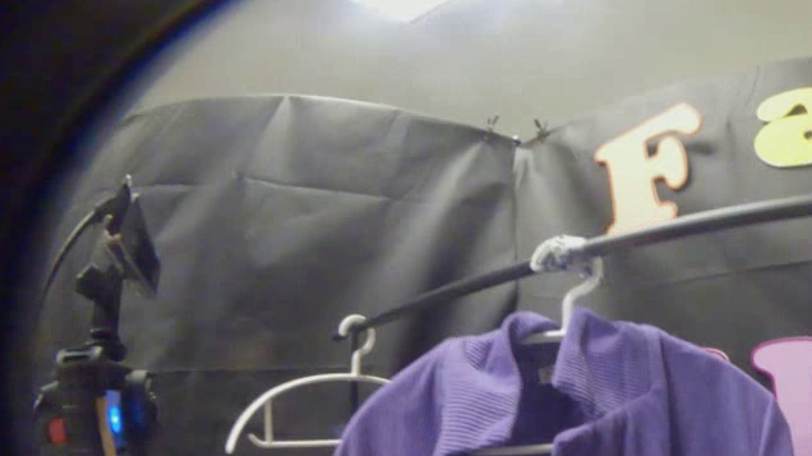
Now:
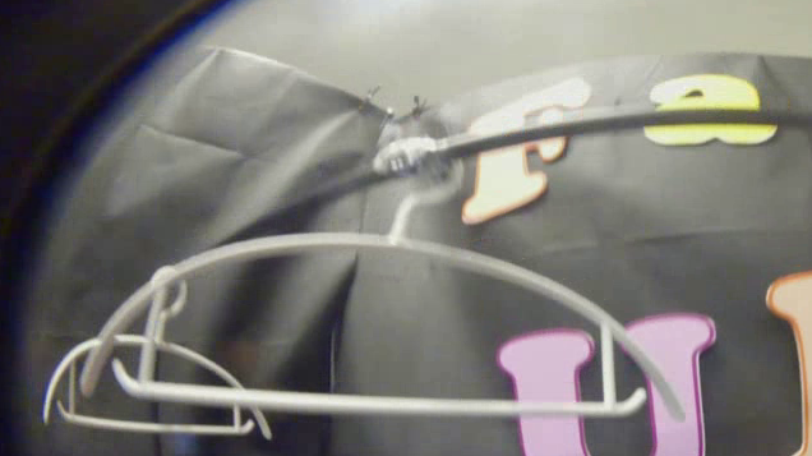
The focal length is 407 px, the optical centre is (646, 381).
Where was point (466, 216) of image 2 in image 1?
[610, 242]
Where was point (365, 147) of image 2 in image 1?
[503, 176]
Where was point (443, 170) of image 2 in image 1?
[582, 263]
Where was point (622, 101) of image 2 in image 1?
[732, 122]
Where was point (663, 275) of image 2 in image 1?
[789, 300]
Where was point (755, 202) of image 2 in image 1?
out of view
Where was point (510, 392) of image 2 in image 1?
hidden
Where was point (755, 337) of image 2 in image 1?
out of view
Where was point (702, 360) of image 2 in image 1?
out of view
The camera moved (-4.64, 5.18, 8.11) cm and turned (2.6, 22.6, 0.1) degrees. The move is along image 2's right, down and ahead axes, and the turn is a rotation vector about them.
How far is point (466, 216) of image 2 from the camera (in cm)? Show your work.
Match in image 1: (610, 242)
Lens distortion: too large to triangulate
Estimated depth ≈ 59.7 cm
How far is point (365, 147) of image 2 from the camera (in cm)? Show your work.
Match in image 1: (503, 176)
Lens distortion: too large to triangulate
Estimated depth ≈ 57.1 cm
